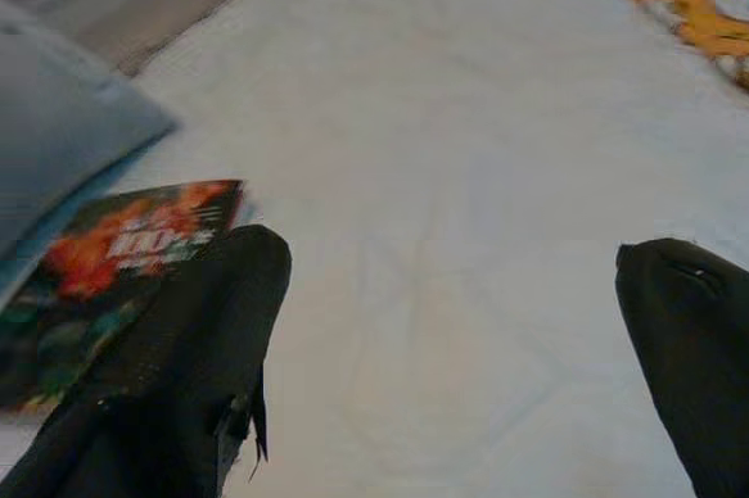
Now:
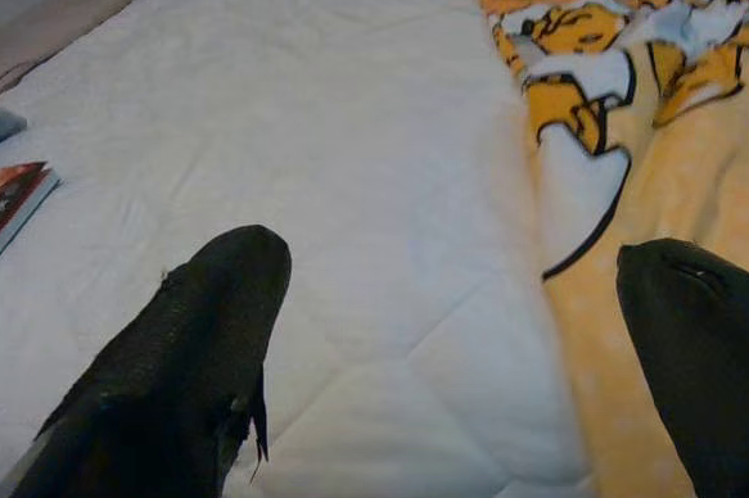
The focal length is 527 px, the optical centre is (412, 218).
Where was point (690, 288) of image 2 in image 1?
on the gripper
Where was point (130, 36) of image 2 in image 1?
[259, 30]
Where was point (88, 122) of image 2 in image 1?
[255, 129]
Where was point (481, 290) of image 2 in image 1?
out of view
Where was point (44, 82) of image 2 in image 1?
[174, 73]
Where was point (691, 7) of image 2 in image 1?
out of view
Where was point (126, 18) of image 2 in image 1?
[243, 9]
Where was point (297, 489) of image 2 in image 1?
out of view
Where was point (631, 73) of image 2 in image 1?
out of view
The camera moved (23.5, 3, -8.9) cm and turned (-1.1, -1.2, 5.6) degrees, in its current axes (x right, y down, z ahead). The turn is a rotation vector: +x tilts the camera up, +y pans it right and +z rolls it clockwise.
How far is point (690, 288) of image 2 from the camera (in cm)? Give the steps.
Match in image 1: it moves with the camera, so can't triangulate
Depth ≈ 8.0 cm
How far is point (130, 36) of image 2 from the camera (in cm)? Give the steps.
Match in image 1: (259, 30)
Lens distortion: small
Without the rotation = (259, 30) rotated by (1.1, 1.2, -5.6) degrees = (252, 35)
Disparity in x = 252 − 130 = 122 px
Pixels from centre = 252 − 412 = -160 px
Depth = (focal length × move right − pixels from centre × move ahead) / disparity = (527 × 23.5 − (-160) × (-8.9)) / 122 = (12384.5 − 1424) / 122 = 10960.5 / 122 = 89.8 cm
